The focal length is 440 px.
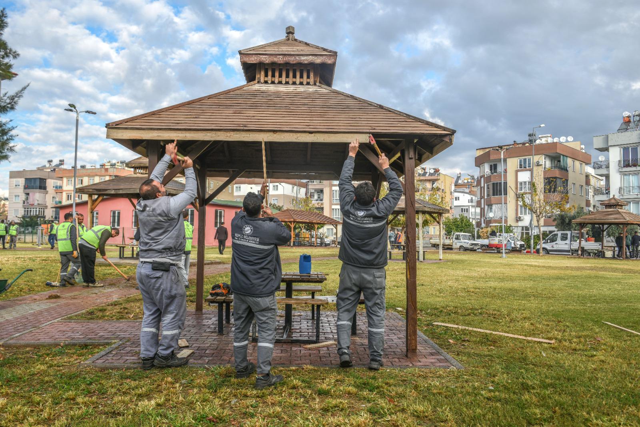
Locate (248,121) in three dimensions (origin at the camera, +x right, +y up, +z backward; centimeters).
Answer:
(-102, 130, -623)

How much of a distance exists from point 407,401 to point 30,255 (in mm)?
24552

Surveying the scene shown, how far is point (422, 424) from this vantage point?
12.1 ft

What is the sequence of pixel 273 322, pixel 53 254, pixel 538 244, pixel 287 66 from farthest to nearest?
1. pixel 538 244
2. pixel 53 254
3. pixel 287 66
4. pixel 273 322

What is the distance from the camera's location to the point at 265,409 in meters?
3.96

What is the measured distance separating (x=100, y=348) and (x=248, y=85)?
4858 mm

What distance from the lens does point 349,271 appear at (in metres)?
5.20

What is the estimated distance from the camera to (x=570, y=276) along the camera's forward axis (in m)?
16.9

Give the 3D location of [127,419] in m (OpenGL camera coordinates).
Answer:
(-1.61, -1.73, -3.67)

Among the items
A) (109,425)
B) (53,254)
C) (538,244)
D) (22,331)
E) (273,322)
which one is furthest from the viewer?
(538,244)

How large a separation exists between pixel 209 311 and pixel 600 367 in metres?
6.37

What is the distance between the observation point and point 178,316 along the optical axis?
16.5 feet

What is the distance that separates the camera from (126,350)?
18.8 feet

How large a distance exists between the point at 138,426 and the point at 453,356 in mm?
3920

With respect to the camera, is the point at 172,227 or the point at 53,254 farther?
the point at 53,254

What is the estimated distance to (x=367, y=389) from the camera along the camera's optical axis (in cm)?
447

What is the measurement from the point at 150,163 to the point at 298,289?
2806 millimetres

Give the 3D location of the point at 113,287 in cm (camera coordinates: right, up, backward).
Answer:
(-567, -203, -1202)

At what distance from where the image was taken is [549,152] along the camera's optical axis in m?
56.0

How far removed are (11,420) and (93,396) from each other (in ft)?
2.16

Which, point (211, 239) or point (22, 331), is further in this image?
point (211, 239)

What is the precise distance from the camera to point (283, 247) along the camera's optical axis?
40.2 meters

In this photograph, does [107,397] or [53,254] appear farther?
[53,254]
